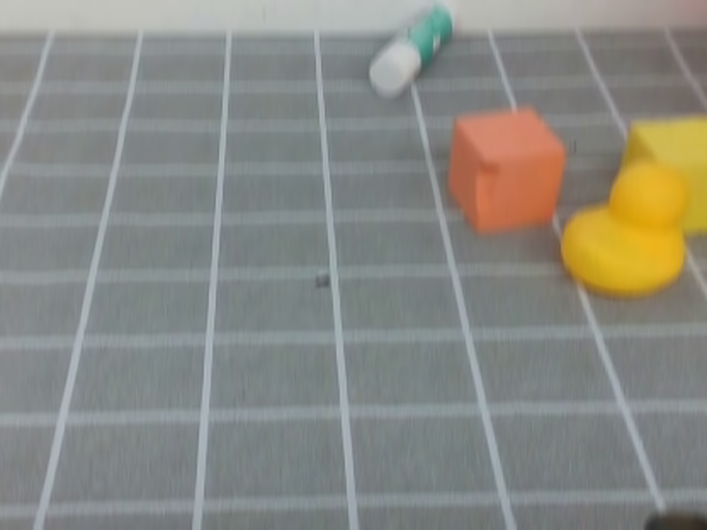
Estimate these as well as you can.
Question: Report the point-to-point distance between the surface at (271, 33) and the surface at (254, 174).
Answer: roughly 5.8 in

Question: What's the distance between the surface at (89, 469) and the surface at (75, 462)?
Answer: roughly 0.2 in

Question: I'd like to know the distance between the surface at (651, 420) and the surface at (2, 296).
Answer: roughly 10.0 in

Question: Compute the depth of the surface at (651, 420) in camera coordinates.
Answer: roughly 14.3 in

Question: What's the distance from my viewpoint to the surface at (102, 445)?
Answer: roughly 13.8 in

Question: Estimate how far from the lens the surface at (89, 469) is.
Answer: roughly 13.4 in

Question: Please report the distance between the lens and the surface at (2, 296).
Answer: roughly 16.2 in

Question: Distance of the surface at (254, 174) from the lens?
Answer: roughly 19.1 in

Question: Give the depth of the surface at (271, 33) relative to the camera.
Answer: roughly 23.6 in

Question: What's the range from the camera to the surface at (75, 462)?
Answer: roughly 13.5 in

